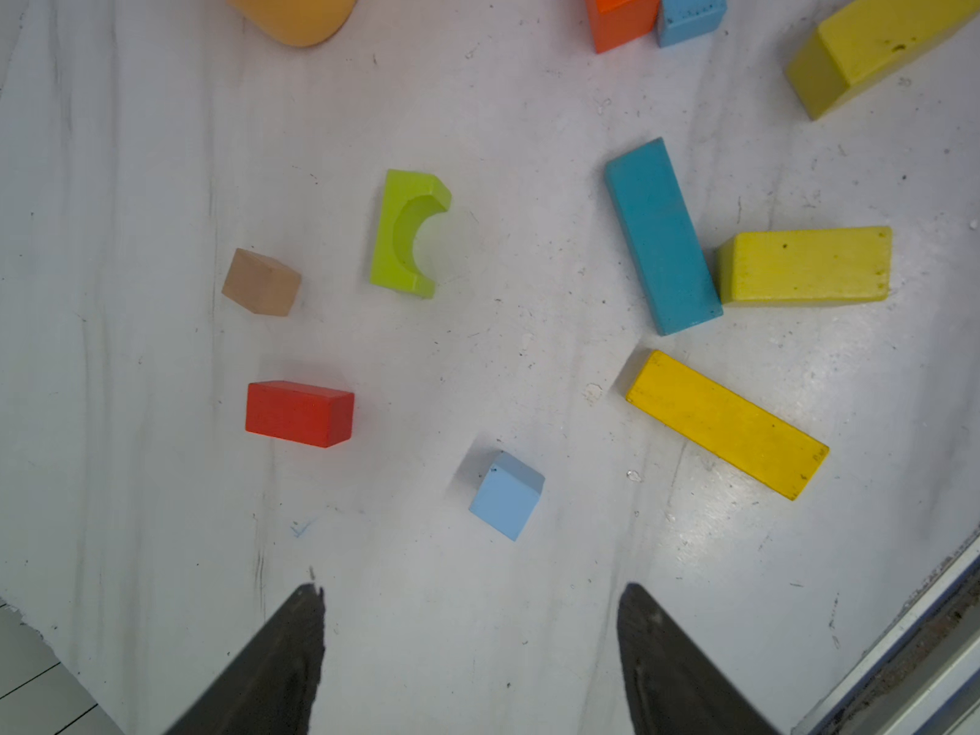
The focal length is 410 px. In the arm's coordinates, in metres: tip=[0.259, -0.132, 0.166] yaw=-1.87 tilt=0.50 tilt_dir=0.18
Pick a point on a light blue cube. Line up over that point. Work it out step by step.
Light blue cube: at (508, 495)
Where the gripper would land: (522, 452)
Offset right in the picture ≈ -0.004 m
Offset up in the picture ≈ -0.016 m
Picture right, in the arm's axes = (cos(yaw), sin(yaw)) = (cos(-1.87), sin(-1.87)) = (-0.295, -0.956)
Picture up, in the arm's axes = (-sin(yaw), cos(yaw)) = (0.956, -0.295)
Move = offset right * picture right + offset up * picture up = -0.004 * (-0.295, -0.956) + (-0.016) * (0.956, -0.295) = (-0.014, 0.009) m
Goal = tip + move = (0.259, -0.132) + (-0.014, 0.009) = (0.245, -0.123) m
Length of the move = sqrt((-0.014)^2 + 0.009^2) = 0.017 m
Lined up before moving (within 0.02 m)? 0.017 < 0.02, so yes
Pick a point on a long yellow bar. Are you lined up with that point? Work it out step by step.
Long yellow bar: at (727, 423)
Where the gripper would land: (522, 452)
Offset right in the picture ≈ 0.102 m
Offset up in the picture ≈ 0.022 m
Picture right, in the arm's axes = (cos(yaw), sin(yaw)) = (cos(-1.87), sin(-1.87)) = (-0.295, -0.956)
Picture up, in the arm's axes = (-sin(yaw), cos(yaw)) = (0.956, -0.295)
Move = offset right * picture right + offset up * picture up = 0.102 * (-0.295, -0.956) + 0.022 * (0.956, -0.295) = (-0.009, -0.104) m
Goal = tip + move = (0.259, -0.132) + (-0.009, -0.104) = (0.250, -0.236) m
Length of the move = sqrt((-0.009)^2 + (-0.104)^2) = 0.104 m
Lined up (within 0.02 m)? 0.104 >= 0.02, so no
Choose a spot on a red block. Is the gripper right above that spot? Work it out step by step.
Red block: at (299, 413)
Where the gripper would land: (522, 452)
Offset right in the picture ≈ -0.130 m
Offset up in the picture ≈ 0.022 m
Picture right, in the arm's axes = (cos(yaw), sin(yaw)) = (cos(-1.87), sin(-1.87)) = (-0.295, -0.956)
Picture up, in the arm's axes = (-sin(yaw), cos(yaw)) = (0.956, -0.295)
Move = offset right * picture right + offset up * picture up = -0.130 * (-0.295, -0.956) + 0.022 * (0.956, -0.295) = (0.059, 0.118) m
Goal = tip + move = (0.259, -0.132) + (0.059, 0.118) = (0.318, -0.014) m
Length of the move = sqrt(0.059^2 + 0.118^2) = 0.132 m
Lined up (within 0.02 m)? 0.132 >= 0.02, so no
